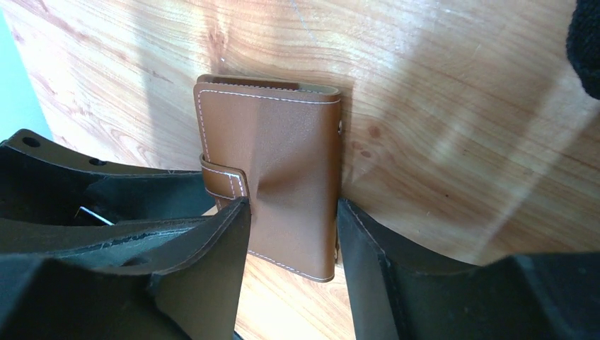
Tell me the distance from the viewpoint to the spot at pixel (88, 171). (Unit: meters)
Roughly 0.168 meters
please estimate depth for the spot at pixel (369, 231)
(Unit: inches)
Roughly 3.8 inches
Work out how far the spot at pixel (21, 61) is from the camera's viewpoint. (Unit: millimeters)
Roughly 362 millimeters
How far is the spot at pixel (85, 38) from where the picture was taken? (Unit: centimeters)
Roughly 23.5 centimeters
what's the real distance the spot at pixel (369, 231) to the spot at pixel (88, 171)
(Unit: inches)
Roughly 6.2 inches
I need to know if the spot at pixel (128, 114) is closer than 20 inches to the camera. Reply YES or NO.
YES
